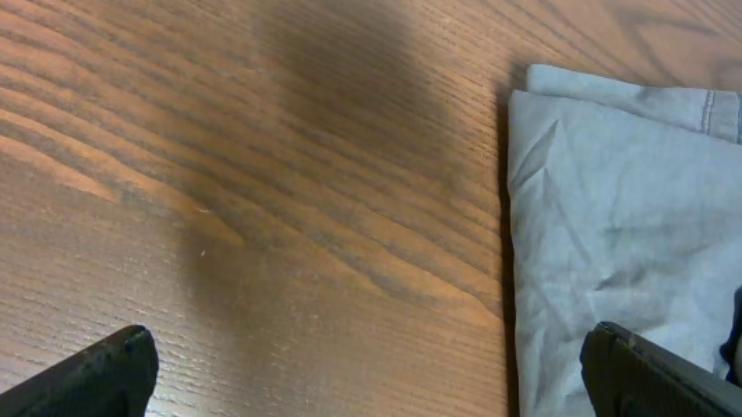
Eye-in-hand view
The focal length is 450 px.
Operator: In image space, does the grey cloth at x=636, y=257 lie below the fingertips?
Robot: No.
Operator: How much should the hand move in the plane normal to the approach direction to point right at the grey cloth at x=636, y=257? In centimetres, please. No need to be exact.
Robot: To line the gripper up with the grey cloth at x=636, y=257 in its own frame, it should move 15 cm to the right and 8 cm down.
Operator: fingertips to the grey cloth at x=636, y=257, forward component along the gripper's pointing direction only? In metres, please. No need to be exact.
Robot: Only counting the approach direction, the grey cloth at x=636, y=257 is forward of the fingertip plane by 0.15 m.
